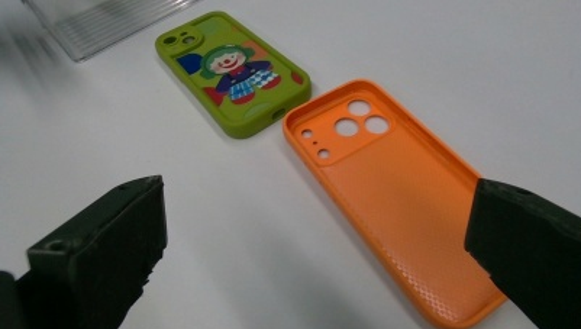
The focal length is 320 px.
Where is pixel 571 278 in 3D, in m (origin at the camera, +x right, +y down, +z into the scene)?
(0.056, 0.023, 0.064)

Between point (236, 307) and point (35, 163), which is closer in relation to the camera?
point (236, 307)

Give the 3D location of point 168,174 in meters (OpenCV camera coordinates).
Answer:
(-0.082, 0.007, 0.211)

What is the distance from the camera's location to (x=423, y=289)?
6.04 inches

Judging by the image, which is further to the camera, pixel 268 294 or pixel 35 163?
pixel 35 163

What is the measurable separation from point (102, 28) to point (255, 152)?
0.257 metres

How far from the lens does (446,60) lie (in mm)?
246

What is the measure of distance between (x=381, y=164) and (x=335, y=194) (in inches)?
1.50

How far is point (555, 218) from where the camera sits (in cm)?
6.8

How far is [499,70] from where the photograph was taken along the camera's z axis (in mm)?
233

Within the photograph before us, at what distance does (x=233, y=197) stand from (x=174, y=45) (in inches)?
6.54

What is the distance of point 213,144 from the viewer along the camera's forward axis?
0.222 m

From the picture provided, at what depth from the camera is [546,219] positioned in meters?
0.068

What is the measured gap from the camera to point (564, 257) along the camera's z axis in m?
0.065

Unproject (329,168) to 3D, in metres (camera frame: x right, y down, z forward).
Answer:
(0.024, 0.003, 0.199)

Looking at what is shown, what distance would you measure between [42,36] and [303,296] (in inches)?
15.34

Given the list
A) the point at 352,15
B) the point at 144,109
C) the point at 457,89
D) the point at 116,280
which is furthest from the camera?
the point at 352,15

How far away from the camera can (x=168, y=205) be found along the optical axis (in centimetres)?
19.7

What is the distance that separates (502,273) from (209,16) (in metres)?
0.307

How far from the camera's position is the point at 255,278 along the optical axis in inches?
6.50

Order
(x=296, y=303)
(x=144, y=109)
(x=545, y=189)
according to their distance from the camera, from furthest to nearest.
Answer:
1. (x=144, y=109)
2. (x=545, y=189)
3. (x=296, y=303)

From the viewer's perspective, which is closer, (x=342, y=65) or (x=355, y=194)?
(x=355, y=194)

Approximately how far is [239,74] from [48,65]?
0.689 ft
